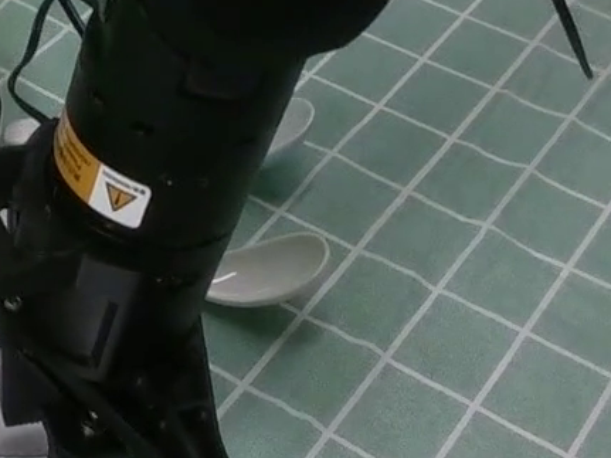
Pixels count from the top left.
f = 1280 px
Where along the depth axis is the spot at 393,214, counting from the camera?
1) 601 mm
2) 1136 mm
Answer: 1
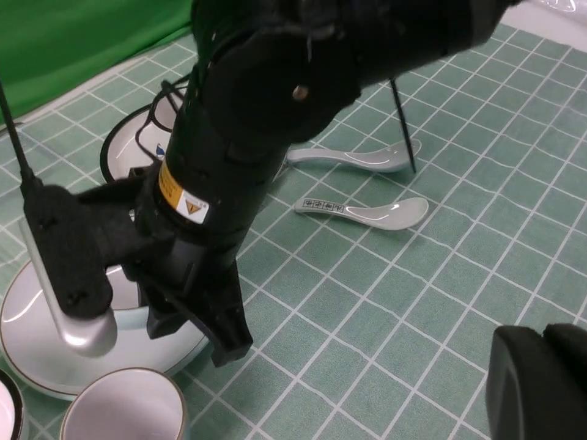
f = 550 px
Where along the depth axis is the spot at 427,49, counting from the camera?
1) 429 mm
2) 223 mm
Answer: 2
